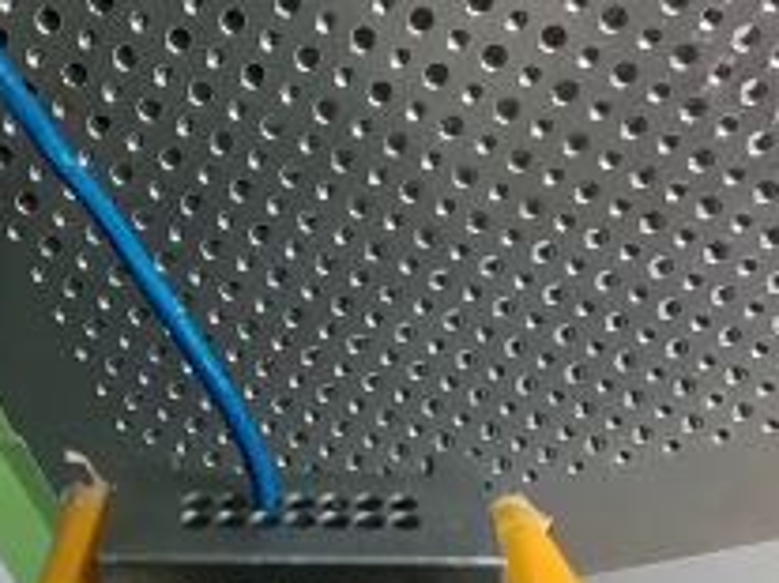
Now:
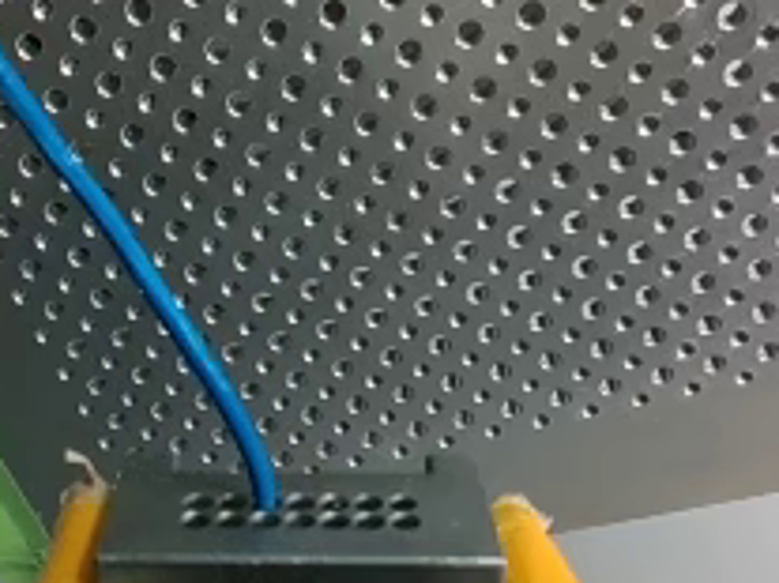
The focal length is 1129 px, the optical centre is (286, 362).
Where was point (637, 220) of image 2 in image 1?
[666, 278]
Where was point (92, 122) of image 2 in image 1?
[154, 192]
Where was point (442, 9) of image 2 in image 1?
[481, 88]
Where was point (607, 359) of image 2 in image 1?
[640, 408]
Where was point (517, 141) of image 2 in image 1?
[552, 206]
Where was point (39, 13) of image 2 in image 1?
[108, 95]
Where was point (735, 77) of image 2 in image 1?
[757, 146]
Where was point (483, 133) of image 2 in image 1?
[520, 200]
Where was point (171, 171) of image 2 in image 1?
[227, 236]
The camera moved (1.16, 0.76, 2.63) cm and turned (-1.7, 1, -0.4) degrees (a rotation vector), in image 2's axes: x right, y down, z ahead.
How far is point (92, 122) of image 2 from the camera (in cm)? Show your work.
Match in image 1: (154, 192)
Lens distortion: small
With the camera's turn undone = (154, 192) rotated by (1.7, -1, 0.4) degrees = (135, 156)
Disparity in x = 135 - 92 = 43 px
Pixels from centre = 135 - 286 = -151 px
Depth = (focal length * move right - pixels from centre * move ahead) / disparity = (1129 * 1.16 - (-151) * 2.63) / 43 = (1309.64 - (-397.13)) / 43 = 1706.77 / 43 = 39.7 cm
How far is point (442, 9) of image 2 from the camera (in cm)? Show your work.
Match in image 1: (481, 88)
Lens distortion: small
With the camera's turn undone = (481, 88) rotated by (1.7, -1, 0.4) degrees = (464, 54)
Disparity in y = 54 - 9 = 45 px
Pixels from centre = 54 - 362 = -308 px
Depth = (focal length * move down - pixels from centre * move ahead) / disparity = (1129 * 0.76 - (-308) * 2.63) / 45 = (858.04 - (-810.04)) / 45 = 1668.08 / 45 = 37.1 cm
